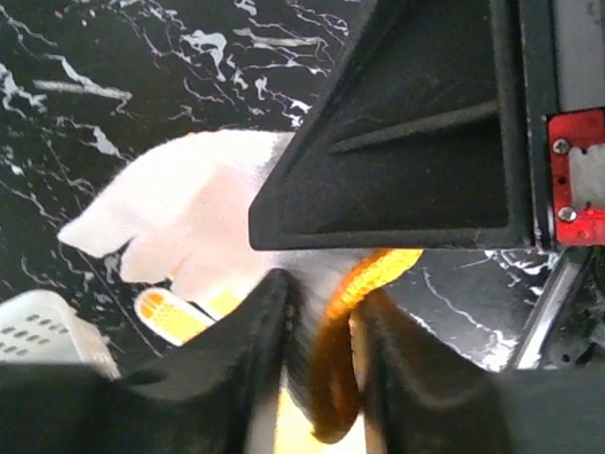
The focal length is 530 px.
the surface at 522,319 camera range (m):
0.398
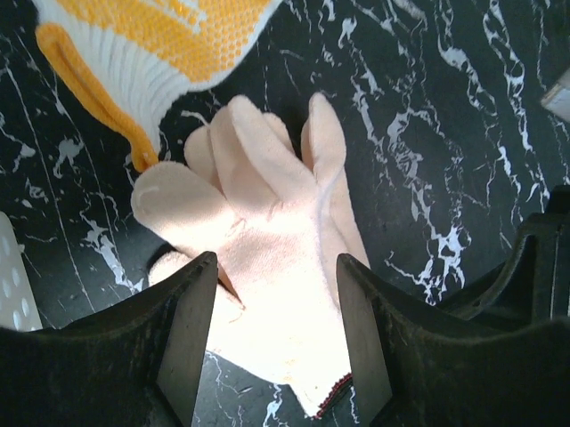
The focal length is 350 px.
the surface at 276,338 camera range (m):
0.211
